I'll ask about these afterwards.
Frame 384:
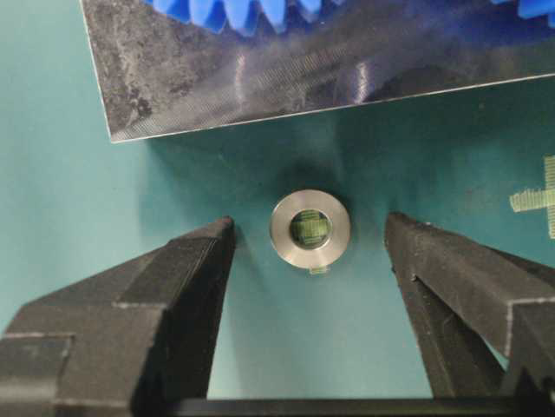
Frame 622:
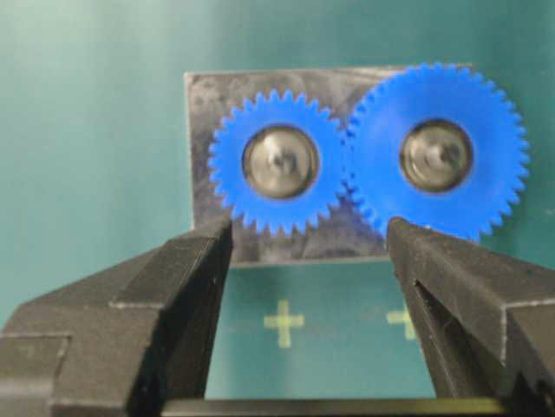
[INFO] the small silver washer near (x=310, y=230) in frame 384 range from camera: 17.0 cm
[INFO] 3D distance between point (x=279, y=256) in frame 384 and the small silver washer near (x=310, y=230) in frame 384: 1.3 cm
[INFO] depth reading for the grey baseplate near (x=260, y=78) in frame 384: 13.8 cm
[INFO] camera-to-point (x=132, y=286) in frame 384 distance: 9.7 cm
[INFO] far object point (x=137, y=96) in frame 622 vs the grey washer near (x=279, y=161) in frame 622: Point (x=137, y=96) in frame 622
